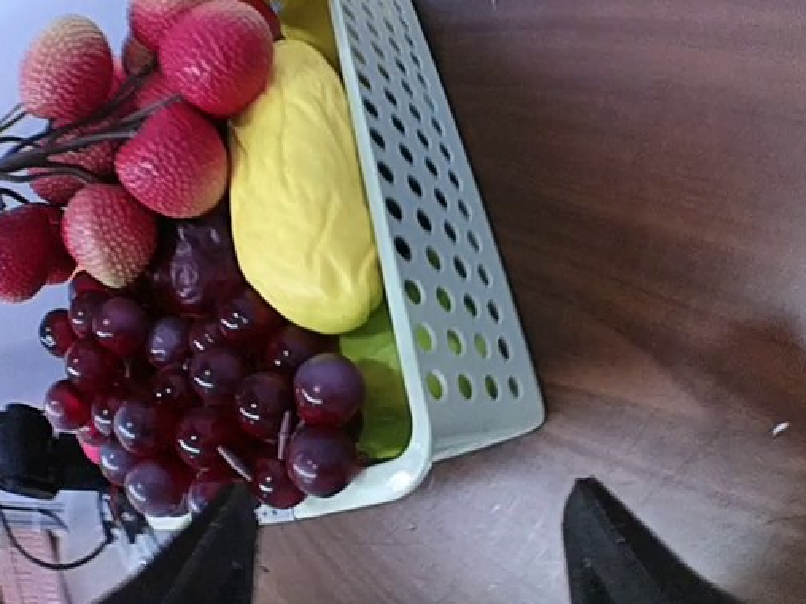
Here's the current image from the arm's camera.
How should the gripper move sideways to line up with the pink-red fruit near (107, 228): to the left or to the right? left
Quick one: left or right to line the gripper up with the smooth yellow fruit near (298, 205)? left
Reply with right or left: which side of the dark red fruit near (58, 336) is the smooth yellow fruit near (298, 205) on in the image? right
